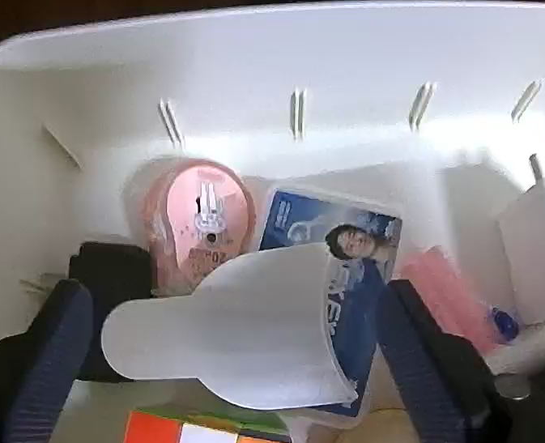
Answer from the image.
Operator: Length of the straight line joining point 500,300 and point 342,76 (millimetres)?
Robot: It comes to 122 millimetres.
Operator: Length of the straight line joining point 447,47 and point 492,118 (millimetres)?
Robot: It comes to 69 millimetres.
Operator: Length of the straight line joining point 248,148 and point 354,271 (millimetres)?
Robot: It comes to 83 millimetres.
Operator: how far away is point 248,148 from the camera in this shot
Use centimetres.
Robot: 22.9 centimetres or so.
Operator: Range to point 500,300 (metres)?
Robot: It's 0.208 metres away.
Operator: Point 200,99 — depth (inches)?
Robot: Somewhere near 7.9 inches.
